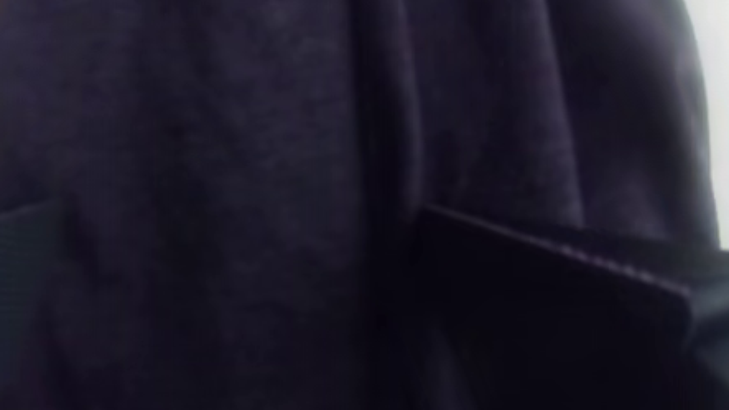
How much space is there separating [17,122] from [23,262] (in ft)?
0.13

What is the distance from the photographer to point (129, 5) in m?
0.11

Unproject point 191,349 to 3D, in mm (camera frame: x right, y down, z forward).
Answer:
(-34, 31, 112)

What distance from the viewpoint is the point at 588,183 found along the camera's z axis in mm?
124

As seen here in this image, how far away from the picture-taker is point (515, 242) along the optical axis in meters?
0.08

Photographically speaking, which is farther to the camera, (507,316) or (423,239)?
(423,239)

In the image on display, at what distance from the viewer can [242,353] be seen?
11.3cm

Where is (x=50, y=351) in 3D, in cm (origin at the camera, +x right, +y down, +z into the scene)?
(-6.4, 3.5, 10.5)

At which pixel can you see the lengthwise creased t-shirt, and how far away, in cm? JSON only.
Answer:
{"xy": [191, 25], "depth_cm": 11.3}

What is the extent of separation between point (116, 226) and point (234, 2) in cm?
5.5

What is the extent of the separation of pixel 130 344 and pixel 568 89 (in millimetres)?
113

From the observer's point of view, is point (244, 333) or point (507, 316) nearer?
point (507, 316)

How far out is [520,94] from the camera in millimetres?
121

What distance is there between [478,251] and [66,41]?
0.318ft

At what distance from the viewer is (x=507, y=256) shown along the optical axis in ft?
0.28

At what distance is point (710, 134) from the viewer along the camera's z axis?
0.13 m

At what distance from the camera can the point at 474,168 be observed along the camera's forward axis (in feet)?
0.40
